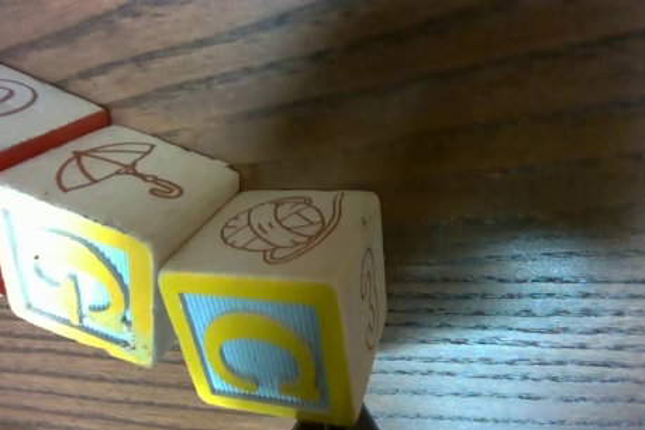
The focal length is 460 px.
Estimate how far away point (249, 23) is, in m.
0.076
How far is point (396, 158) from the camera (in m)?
0.081
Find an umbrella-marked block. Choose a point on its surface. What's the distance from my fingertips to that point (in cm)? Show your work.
Where the fingertips would meet: pixel (332, 419), depth ≈ 9.5 cm
Umbrella-marked block: pixel (99, 206), depth ≈ 7.0 cm
Ahead = object depth - fingertip depth = 7.0 - 9.5 = -2.5 cm
Right of the fingertips ≈ -3.6 cm
Down from the fingertips ≈ -4.2 cm
Straight-line distance = sqrt(ahead^2 + right^2 + down^2) = sqrt((-2.5)^2 + (-3.6)^2 + (-4.2)^2) = 6.1 cm
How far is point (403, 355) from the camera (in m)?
0.105
